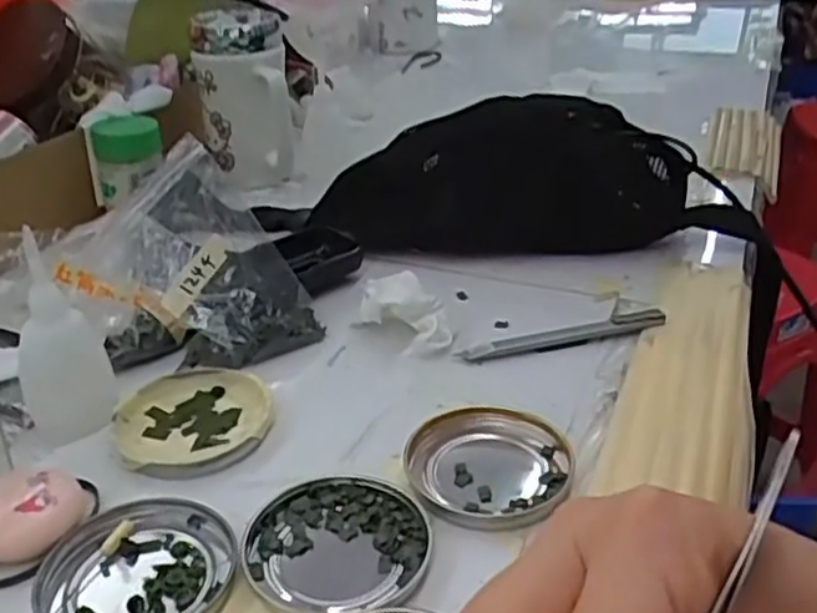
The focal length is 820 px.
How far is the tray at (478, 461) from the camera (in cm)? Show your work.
Opposite edges: (402, 463), (575, 463)
True size parallel to the image plane ≈ 8.4 cm
Size in the image = 575 − 402 = 173 px
Distance = focal length × true size / size in the image = 820 × 8.4 / 173 = 39.8 cm
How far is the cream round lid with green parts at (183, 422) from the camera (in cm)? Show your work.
Opposite edges: (115, 446), (273, 399)
True size parallel to the image plane ≈ 8.6 cm
Size in the image = √((273 − 115)² + (446 − 399)²) = 165 px
Distance = focal length × true size / size in the image = 820 × 8.6 / 165 = 42.7 cm
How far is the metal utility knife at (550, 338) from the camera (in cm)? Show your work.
Opposite edges: (461, 357), (666, 315)
True size parallel to the image plane ≈ 12.5 cm
Size in the image = √((666 − 461)² + (357 − 315)²) = 209 px
Distance = focal length × true size / size in the image = 820 × 12.5 / 209 = 49.0 cm
